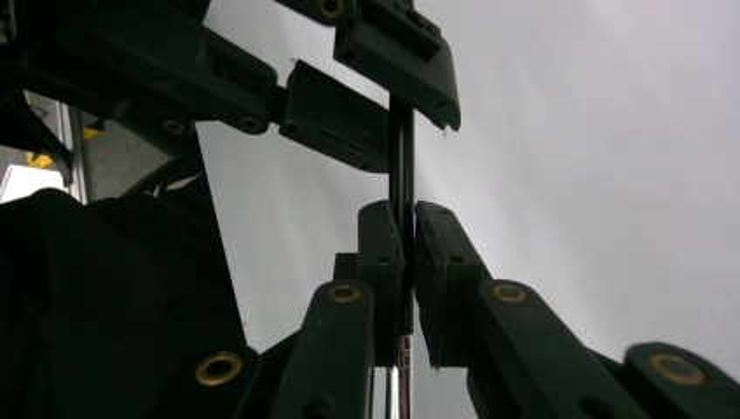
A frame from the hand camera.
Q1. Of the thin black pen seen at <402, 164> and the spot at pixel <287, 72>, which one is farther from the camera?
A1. The spot at pixel <287, 72>.

